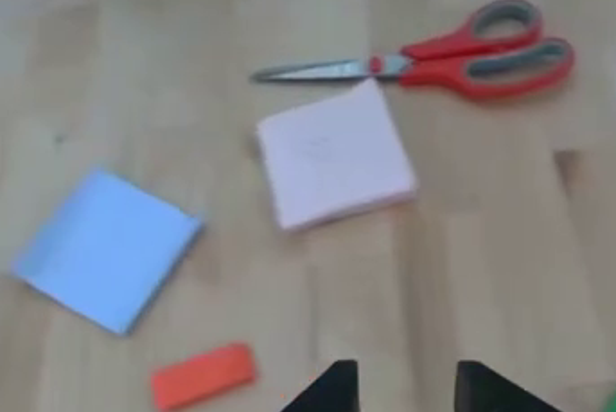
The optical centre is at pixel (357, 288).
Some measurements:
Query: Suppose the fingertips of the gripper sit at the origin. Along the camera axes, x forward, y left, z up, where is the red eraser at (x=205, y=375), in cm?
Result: (17.1, 8.3, -2.3)
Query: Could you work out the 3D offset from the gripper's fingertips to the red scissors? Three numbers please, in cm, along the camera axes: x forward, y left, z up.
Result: (23.7, -5.5, 15.5)
